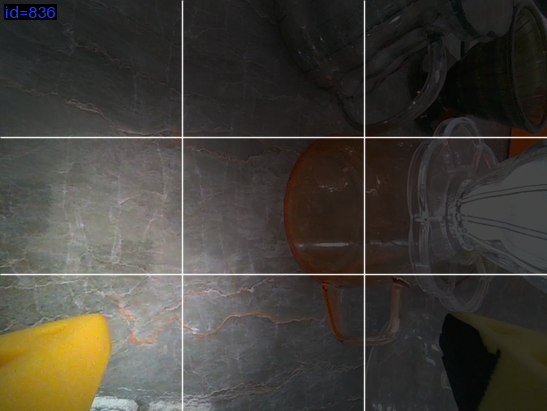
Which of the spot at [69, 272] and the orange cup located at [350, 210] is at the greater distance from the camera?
The orange cup located at [350, 210]
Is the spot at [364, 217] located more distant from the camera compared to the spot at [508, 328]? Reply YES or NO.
YES
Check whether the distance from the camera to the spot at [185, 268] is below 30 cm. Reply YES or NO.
YES
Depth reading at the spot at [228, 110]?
19.3 cm
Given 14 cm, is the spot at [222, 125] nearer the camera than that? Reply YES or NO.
NO
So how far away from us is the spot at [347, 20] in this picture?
17.4 cm
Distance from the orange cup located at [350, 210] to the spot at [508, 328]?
10.1 cm
